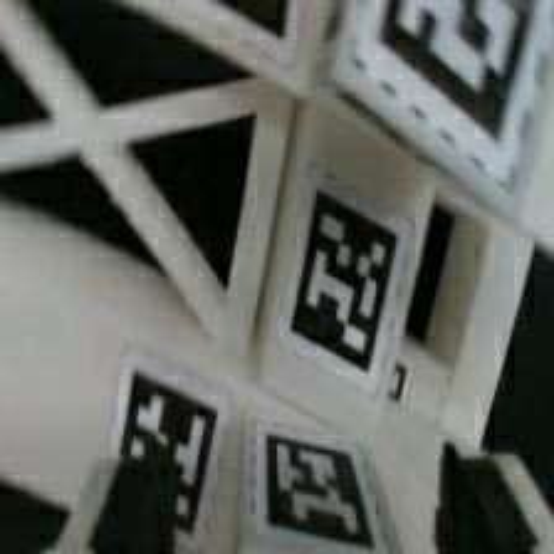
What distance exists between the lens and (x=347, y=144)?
0.087 metres

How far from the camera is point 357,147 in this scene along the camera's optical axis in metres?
0.087

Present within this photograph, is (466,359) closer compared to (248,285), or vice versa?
(248,285)

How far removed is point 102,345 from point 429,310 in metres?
0.165

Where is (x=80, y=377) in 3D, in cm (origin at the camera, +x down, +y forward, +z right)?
(1.3, 9.0, -4.6)

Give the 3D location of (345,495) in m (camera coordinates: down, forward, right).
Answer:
(0.026, 0.080, 0.013)

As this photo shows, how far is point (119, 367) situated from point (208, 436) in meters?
0.022

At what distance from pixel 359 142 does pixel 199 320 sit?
4.9 centimetres

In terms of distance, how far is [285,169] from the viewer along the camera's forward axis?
9.6cm

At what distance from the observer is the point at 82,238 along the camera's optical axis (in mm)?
113

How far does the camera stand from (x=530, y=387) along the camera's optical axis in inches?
8.23

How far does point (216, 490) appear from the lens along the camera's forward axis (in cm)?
9.6

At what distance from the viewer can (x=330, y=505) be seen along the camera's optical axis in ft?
0.253

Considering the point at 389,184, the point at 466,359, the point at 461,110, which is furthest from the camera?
the point at 466,359

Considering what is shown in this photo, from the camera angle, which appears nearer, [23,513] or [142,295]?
[142,295]

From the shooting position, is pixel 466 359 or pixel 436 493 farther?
pixel 466 359

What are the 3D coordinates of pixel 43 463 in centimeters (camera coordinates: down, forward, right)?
(2.5, 9.2, -5.5)

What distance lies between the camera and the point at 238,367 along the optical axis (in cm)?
9.6

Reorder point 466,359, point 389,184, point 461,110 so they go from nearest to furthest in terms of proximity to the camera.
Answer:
point 461,110, point 389,184, point 466,359

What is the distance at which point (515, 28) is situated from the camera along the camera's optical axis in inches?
2.17

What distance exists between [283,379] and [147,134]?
0.046m

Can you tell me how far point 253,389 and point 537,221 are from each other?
71mm

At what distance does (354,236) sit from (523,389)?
0.168m
